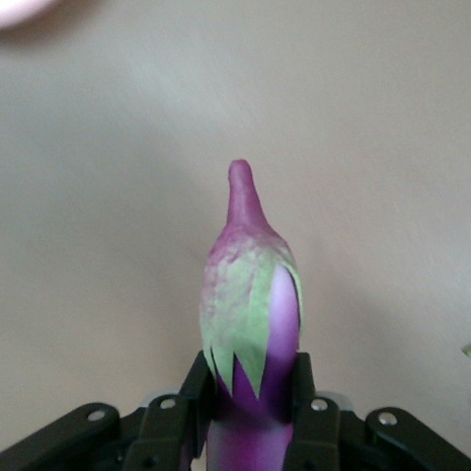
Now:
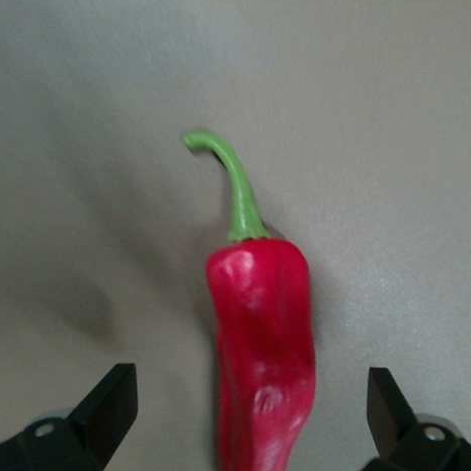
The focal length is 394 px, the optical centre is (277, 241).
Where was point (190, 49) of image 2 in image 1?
[457, 306]
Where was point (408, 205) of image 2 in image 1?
out of view
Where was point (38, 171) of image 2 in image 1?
[392, 395]
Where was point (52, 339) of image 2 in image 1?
out of view
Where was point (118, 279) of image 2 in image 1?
[449, 442]
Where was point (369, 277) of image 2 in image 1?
out of view
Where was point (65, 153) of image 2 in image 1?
[403, 381]
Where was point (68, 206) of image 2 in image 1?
[412, 409]
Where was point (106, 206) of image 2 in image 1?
[433, 403]
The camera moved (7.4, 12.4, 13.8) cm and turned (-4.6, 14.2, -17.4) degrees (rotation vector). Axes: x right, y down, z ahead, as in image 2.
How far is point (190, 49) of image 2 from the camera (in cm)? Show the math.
In image 1: (457, 306)
Lens distortion: small
Without the rotation = (457, 306) rotated by (4.6, -14.2, 17.4) degrees = (329, 303)
Disparity in y = 303 − 49 = 254 px
Pixels from centre = 303 − 241 = 62 px
Depth = (focal length × move down − pixels from centre × move ahead) / disparity = (394 × 12.4 − 62 × 13.8) / 254 = (4885.6 − 855.6) / 254 = 4030 / 254 = 15.9 cm
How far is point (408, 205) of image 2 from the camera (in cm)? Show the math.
In image 1: out of view, so can't triangulate
Estimated depth ≈ 17.7 cm
